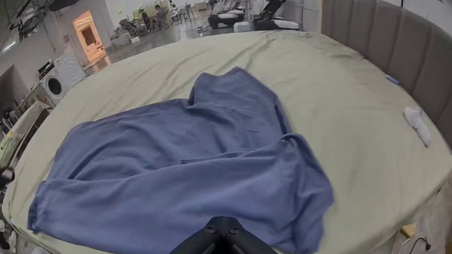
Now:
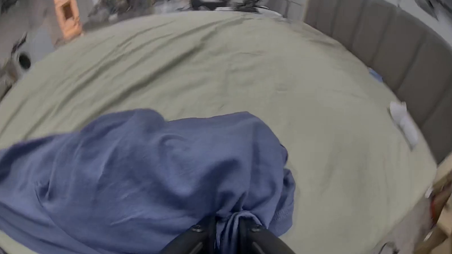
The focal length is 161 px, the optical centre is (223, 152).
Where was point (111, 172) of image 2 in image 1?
[207, 187]
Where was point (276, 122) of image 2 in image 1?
[313, 143]
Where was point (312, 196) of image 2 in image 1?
[341, 193]
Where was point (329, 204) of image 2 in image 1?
[353, 198]
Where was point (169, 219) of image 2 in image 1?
[255, 212]
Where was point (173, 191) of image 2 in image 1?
[257, 195]
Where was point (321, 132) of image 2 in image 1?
[345, 147]
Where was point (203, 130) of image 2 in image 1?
[267, 154]
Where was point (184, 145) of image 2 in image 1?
[258, 166]
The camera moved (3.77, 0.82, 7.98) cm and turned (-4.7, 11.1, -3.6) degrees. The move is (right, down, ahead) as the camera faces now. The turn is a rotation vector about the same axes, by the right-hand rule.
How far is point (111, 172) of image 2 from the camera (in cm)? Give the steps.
Same point in image 1: (207, 187)
Lens distortion: too large to triangulate
Depth ≈ 12.2 cm
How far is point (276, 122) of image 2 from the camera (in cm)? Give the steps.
Same point in image 1: (313, 143)
Lens distortion: too large to triangulate
Depth ≈ 18.9 cm
